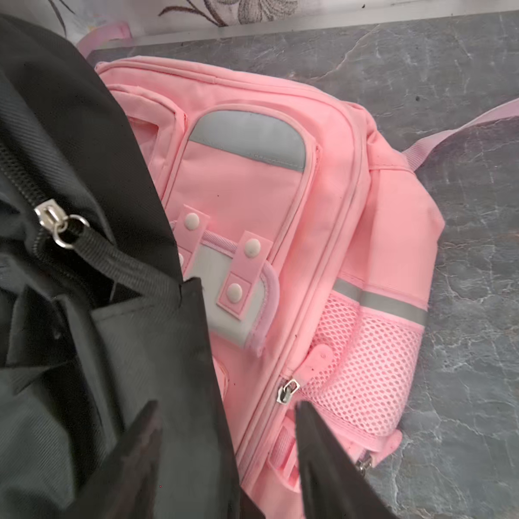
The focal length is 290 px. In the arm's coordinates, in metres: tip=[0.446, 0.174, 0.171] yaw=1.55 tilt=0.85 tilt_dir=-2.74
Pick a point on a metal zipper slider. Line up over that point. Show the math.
Metal zipper slider: at (287, 388)
Spot straight below the gripper: (293, 385)
Offset right in the picture ≈ -0.004 m
Offset up in the picture ≈ -0.002 m
Picture right, in the arm's axes = (cos(yaw), sin(yaw)) = (cos(1.55), sin(1.55)) = (0.021, 1.000)
Picture up, in the arm's axes = (-sin(yaw), cos(yaw)) = (-1.000, 0.021)
Move = offset right * picture right + offset up * picture up = -0.004 * (0.021, 1.000) + (-0.002) * (-1.000, 0.021) = (0.002, -0.004) m
Target = tip + move = (0.446, 0.174) + (0.002, -0.004) = (0.448, 0.170) m
Length of the move = sqrt(0.002^2 + (-0.004)^2) = 0.004 m
Lined up before the move (within 0.02 m)? 0.004 < 0.02, so yes
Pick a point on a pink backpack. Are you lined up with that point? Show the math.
Pink backpack: at (319, 225)
Spot straight below the gripper: (293, 385)
Offset right in the picture ≈ 0.024 m
Offset up in the picture ≈ 0.094 m
Picture right, in the arm's axes = (cos(yaw), sin(yaw)) = (cos(1.55), sin(1.55)) = (0.021, 1.000)
Picture up, in the arm's axes = (-sin(yaw), cos(yaw)) = (-1.000, 0.021)
Move = offset right * picture right + offset up * picture up = 0.024 * (0.021, 1.000) + 0.094 * (-1.000, 0.021) = (-0.093, 0.026) m
Target = tip + move = (0.446, 0.174) + (-0.093, 0.026) = (0.353, 0.200) m
Length of the move = sqrt((-0.093)^2 + 0.026^2) = 0.097 m
Lined up (within 0.02 m)? 0.097 >= 0.02, so no
